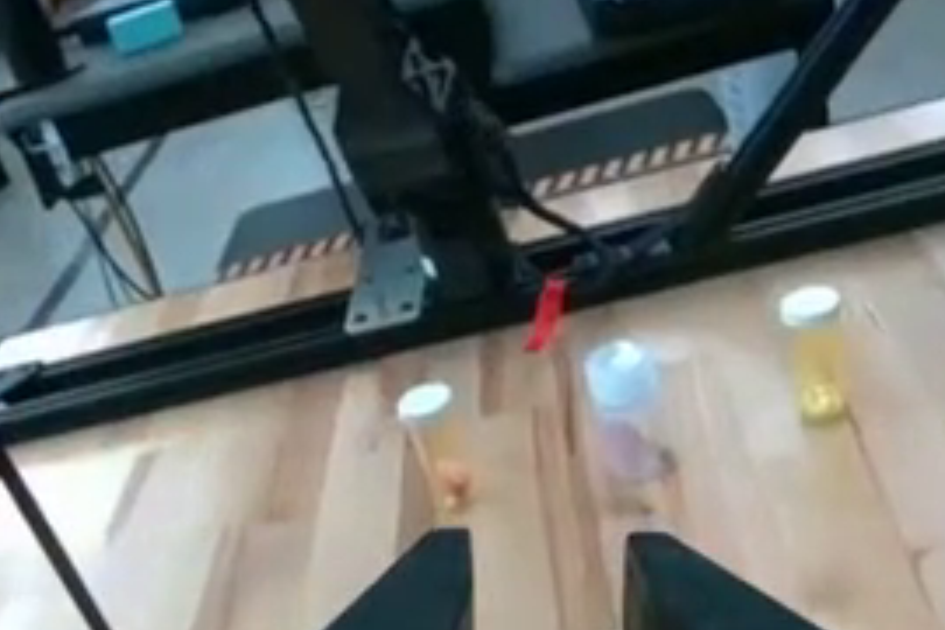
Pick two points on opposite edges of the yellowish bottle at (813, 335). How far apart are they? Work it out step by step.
Real size ≈ 6.7 cm
Edges: (807, 287), (826, 422)
Apparent size = √((826 - 807)² + (422 - 287)²) = 136 px
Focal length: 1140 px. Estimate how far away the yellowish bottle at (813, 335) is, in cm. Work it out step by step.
Depth = focal length × real size / apparent size = 1140 × 6.7 / 136 = 56.2 cm
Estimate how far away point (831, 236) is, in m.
0.67
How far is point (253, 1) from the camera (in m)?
1.02
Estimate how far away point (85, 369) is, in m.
0.79
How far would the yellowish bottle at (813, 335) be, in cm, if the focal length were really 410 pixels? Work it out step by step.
Depth = focal length × real size / apparent size = 410 × 6.7 / 136 = 20.2 cm
